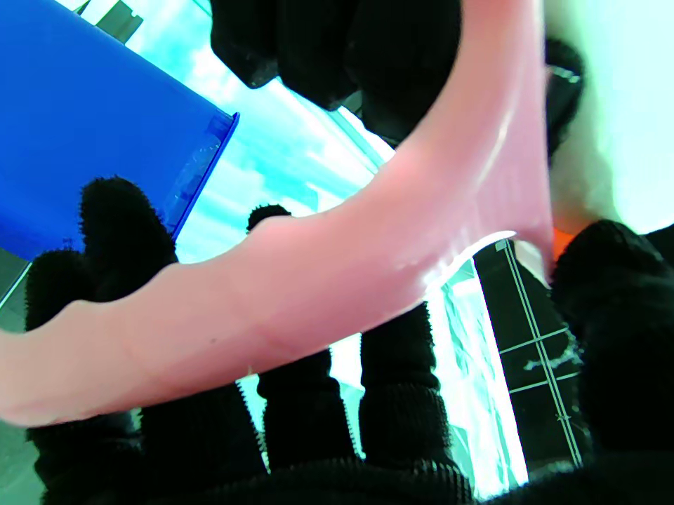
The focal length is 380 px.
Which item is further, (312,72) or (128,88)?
(128,88)

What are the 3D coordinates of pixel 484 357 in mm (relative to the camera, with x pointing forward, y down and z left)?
(1010, 277, -389)

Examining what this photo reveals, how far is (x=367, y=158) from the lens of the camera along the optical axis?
1054 millimetres

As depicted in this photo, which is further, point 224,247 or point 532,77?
point 224,247

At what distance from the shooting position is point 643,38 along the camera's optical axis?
0.218 feet

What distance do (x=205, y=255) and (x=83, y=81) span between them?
29.8 centimetres

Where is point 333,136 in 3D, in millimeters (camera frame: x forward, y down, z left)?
(1009, -303, 10)

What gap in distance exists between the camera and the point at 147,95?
0.362m

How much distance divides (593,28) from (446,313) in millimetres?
983

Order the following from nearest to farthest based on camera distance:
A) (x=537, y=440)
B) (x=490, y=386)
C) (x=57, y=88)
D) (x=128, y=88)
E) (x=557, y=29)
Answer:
1. (x=557, y=29)
2. (x=57, y=88)
3. (x=128, y=88)
4. (x=490, y=386)
5. (x=537, y=440)

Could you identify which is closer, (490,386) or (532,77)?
(532,77)

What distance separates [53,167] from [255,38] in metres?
0.301

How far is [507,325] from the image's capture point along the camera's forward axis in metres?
2.826

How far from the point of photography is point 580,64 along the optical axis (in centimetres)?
7.0

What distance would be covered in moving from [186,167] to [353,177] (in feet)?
2.103

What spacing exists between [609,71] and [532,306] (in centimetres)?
299.5

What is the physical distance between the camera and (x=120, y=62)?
354 millimetres

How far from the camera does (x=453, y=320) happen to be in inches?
39.30

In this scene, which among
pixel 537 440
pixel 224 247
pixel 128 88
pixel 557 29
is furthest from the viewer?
pixel 537 440

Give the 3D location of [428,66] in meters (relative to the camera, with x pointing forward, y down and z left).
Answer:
(0.075, -0.036, -0.018)

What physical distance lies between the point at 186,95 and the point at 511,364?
9.660 feet

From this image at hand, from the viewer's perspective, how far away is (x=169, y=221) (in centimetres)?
34.5

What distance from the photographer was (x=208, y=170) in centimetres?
37.5
